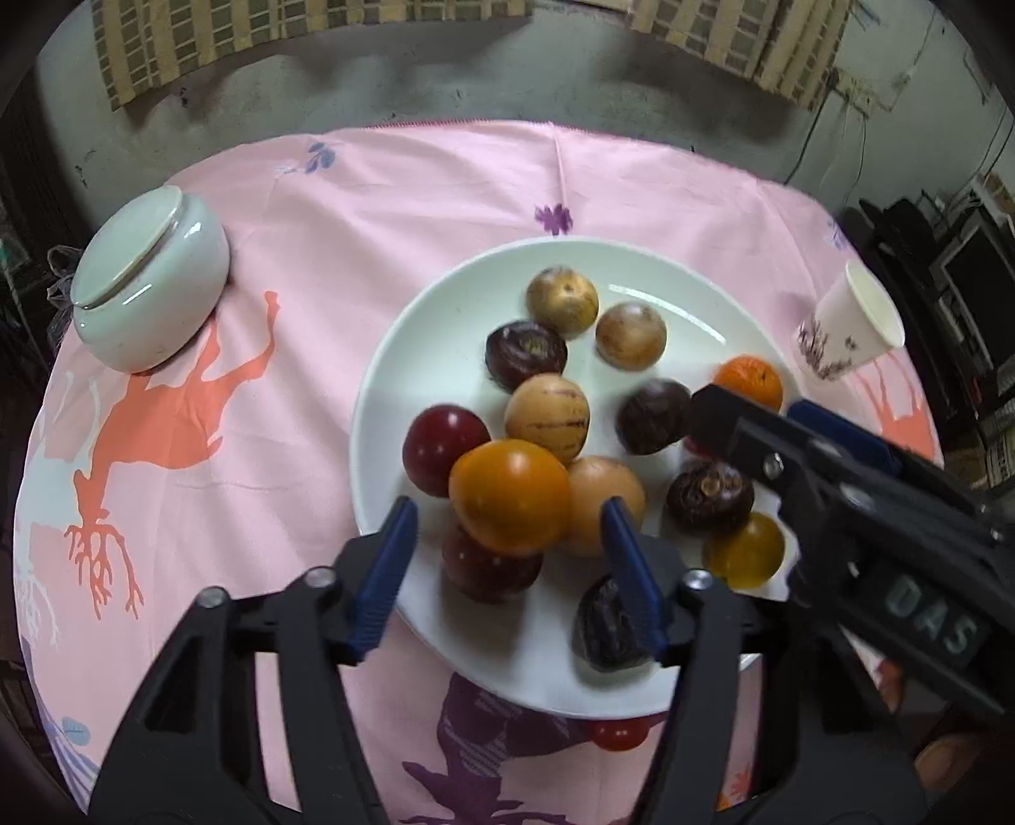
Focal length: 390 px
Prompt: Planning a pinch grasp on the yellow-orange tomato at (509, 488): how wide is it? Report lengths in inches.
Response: 1.6 inches

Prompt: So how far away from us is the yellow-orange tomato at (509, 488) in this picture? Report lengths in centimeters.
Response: 12.1 centimeters

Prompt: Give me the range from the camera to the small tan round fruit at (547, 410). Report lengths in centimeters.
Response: 15.8 centimeters

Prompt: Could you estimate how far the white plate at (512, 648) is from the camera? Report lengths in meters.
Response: 0.142 meters

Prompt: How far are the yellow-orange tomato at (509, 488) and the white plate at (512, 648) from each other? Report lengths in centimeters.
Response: 8.0 centimeters

